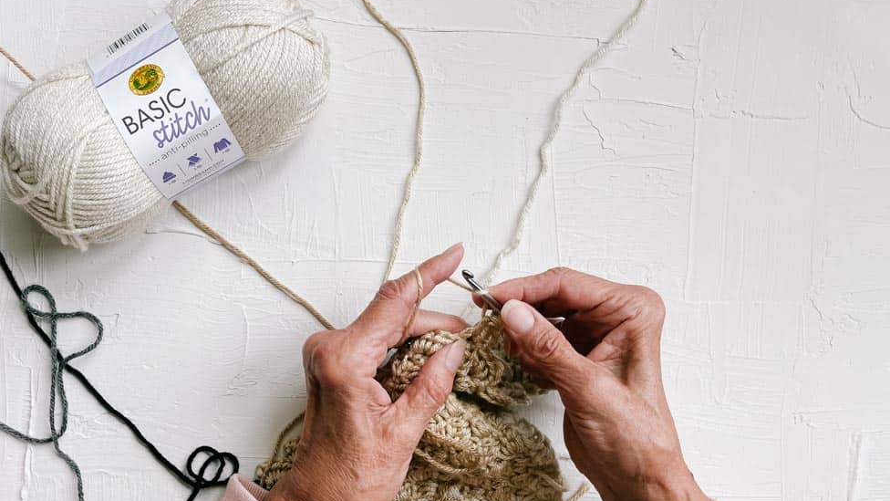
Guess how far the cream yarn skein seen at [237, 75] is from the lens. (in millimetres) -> 566mm
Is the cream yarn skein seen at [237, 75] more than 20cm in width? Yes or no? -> no
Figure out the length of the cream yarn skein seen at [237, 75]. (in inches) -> 7.0in
